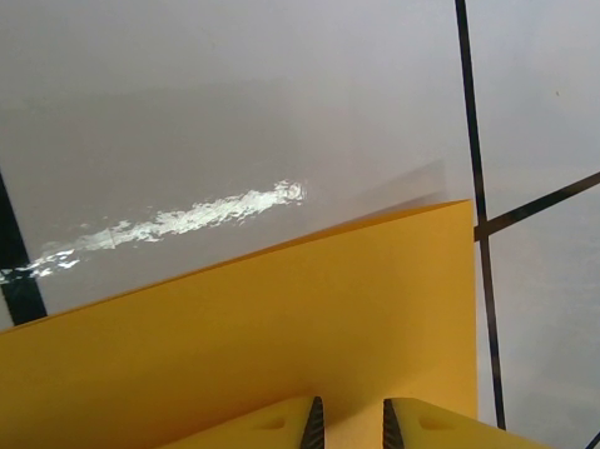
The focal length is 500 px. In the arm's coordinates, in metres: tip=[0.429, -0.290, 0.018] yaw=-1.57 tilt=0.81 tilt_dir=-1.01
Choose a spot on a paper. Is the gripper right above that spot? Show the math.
Paper: at (262, 325)
Where the gripper would land: (338, 412)
Gap right in the image ≈ -0.017 m
Gap up in the image ≈ 0.020 m
Image right, in the arm's axes = (cos(yaw), sin(yaw)) = (cos(-1.57), sin(-1.57)) = (0.001, -1.000)
Image up, in the arm's axes = (-sin(yaw), cos(yaw)) = (1.000, 0.001)
Move = gap right × image right + gap up × image up = -0.017 × (0.001, -1.000) + 0.020 × (1.000, 0.001) = (0.020, 0.017) m
New position = tip + move = (0.429, -0.290) + (0.020, 0.017) = (0.449, -0.273) m
Length of the move = √(0.020² + 0.017²) = 0.026 m
Lined up (within 0.02 m)? 0.026 ≥ 0.02, so no
